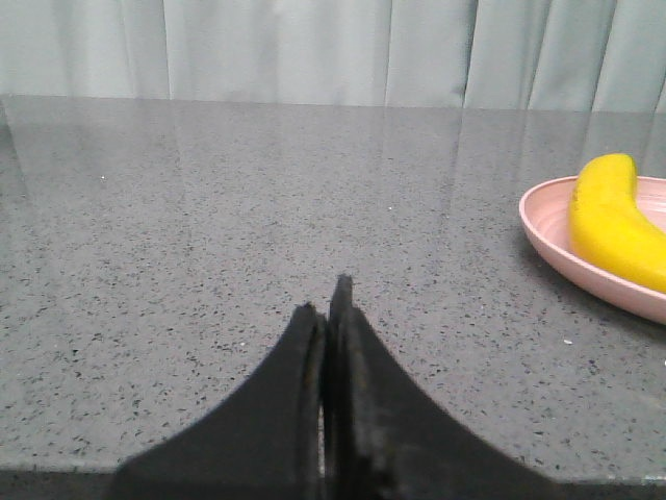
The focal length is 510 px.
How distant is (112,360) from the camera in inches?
9.22

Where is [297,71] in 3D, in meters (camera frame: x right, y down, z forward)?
(-0.054, -0.227, 0.748)

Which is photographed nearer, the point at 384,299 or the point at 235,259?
the point at 384,299

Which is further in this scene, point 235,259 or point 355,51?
point 355,51

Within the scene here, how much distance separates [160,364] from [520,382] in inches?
6.34

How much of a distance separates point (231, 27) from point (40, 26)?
272 millimetres

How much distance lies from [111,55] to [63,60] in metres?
0.072

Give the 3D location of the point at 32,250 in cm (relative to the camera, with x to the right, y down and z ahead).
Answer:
(-19.3, 1.5, 33.0)

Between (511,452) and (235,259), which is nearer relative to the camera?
(511,452)

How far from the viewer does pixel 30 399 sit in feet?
0.696

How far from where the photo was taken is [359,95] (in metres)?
0.760

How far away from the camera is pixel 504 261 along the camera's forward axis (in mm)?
328

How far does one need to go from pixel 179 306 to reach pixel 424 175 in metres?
0.280

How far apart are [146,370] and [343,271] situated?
12.8 cm

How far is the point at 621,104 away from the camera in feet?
2.504

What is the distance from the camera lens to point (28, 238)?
0.345m

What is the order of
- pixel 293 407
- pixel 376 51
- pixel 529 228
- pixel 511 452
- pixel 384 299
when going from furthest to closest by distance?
1. pixel 376 51
2. pixel 529 228
3. pixel 384 299
4. pixel 511 452
5. pixel 293 407

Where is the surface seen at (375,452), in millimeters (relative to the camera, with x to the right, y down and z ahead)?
(5, 26, 60)

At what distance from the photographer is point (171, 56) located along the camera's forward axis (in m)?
0.737

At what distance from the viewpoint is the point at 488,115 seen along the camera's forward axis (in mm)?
723

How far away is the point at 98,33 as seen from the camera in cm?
72.9

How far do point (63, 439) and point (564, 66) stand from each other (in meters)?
0.766

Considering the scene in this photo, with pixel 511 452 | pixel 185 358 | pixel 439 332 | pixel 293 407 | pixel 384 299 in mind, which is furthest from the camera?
pixel 384 299
